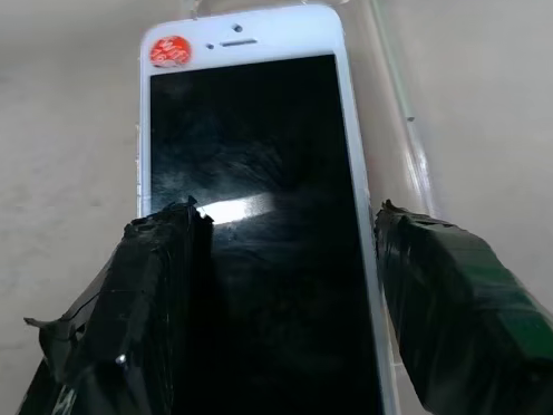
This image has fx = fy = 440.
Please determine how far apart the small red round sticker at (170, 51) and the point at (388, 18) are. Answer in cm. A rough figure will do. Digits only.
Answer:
6
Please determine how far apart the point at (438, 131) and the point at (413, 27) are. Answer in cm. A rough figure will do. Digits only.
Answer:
3
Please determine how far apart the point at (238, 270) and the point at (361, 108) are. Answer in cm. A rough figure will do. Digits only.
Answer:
6
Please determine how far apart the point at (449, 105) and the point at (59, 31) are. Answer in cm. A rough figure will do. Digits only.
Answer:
12
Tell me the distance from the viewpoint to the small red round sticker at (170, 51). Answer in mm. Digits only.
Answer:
117
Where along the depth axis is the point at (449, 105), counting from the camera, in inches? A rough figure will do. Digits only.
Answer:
5
